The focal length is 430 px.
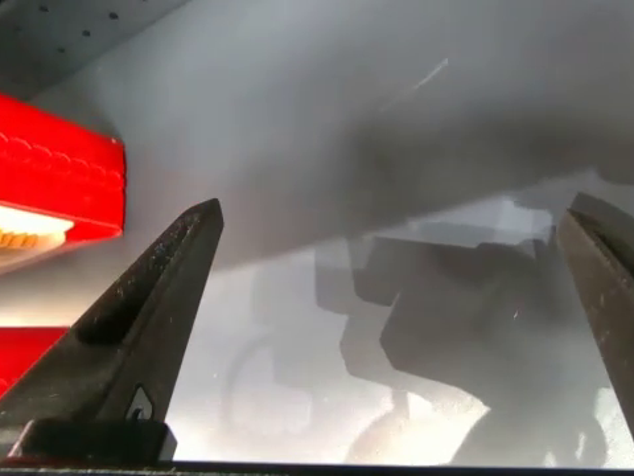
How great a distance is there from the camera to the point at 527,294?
143mm

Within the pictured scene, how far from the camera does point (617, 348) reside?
3.68 inches

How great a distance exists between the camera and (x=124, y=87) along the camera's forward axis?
0.270 meters

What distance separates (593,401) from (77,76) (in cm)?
33.5

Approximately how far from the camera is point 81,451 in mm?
64

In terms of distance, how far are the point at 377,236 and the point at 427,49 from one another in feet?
0.264

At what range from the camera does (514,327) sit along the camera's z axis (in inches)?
5.64

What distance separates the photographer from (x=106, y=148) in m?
0.247

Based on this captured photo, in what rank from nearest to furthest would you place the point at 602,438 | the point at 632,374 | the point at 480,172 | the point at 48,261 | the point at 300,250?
the point at 632,374
the point at 602,438
the point at 480,172
the point at 300,250
the point at 48,261

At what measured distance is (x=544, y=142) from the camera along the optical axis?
148 millimetres

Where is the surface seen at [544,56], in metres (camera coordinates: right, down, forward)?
(0.084, -0.067, 0.152)

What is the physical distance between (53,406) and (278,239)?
134 mm

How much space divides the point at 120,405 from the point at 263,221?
134 millimetres

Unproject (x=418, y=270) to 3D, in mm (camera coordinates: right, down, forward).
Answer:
(40, 12, 164)

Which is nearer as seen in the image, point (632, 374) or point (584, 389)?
point (632, 374)

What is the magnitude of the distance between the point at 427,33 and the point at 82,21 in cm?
20.6

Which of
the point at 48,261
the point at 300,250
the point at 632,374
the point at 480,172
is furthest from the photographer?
the point at 48,261

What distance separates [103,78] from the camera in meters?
0.282

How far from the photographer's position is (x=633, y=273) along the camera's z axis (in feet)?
0.299

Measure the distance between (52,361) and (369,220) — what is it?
12.4 centimetres

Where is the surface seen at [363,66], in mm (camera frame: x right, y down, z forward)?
(22, -76, 191)

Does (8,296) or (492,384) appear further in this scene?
(8,296)

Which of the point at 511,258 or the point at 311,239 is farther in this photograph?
the point at 311,239
